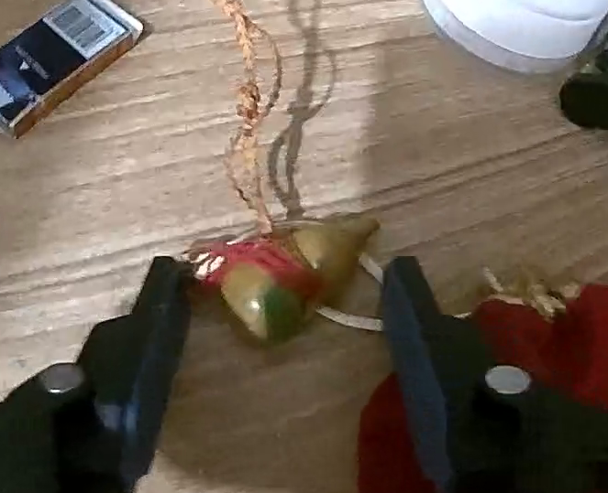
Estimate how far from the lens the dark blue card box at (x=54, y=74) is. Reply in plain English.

The distance from the camera to the dark blue card box at (x=54, y=74) comes out to 13.9 centimetres.

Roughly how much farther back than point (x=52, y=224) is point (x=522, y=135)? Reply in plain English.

Measured from the camera, point (x=522, y=135) sits behind point (x=52, y=224) by 2.9 centimetres.

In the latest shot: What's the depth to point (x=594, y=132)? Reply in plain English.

Point (x=594, y=132) lies at roughly 16.5 centimetres from the camera.

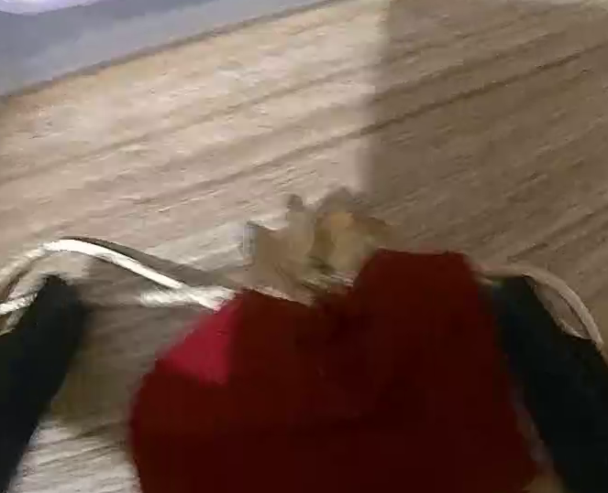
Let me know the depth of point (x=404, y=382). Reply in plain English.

Looking through the camera, point (x=404, y=382) is about 10.9 centimetres away.

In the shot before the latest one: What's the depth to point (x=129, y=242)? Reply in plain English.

The photo places point (x=129, y=242) at a depth of 13.3 centimetres.

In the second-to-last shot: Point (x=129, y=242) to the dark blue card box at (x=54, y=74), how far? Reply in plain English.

As the crow flies, point (x=129, y=242) to the dark blue card box at (x=54, y=74) is 5.3 centimetres.

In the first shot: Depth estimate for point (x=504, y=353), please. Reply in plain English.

The range from the camera to point (x=504, y=353) is 10.3 centimetres.

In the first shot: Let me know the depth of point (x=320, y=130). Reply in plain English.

The z-distance from the camera to point (x=320, y=130) is 15.2 centimetres.

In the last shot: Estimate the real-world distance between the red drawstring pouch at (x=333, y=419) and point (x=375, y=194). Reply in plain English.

The vector from the red drawstring pouch at (x=333, y=419) to point (x=375, y=194) has a length of 5.5 centimetres.

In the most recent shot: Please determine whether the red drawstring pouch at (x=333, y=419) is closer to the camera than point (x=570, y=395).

no

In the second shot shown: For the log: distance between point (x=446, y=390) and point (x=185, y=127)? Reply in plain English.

The Euclidean distance from point (x=446, y=390) to point (x=185, y=127) measures 9.0 centimetres.

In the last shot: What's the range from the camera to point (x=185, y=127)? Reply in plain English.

The distance between the lens and point (x=185, y=127) is 14.0 centimetres.

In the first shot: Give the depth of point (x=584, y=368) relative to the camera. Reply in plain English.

The photo places point (x=584, y=368) at a depth of 9.8 centimetres.

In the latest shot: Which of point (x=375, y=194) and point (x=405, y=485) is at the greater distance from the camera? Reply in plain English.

Between point (x=375, y=194) and point (x=405, y=485), the one lying at greater depth is point (x=375, y=194).

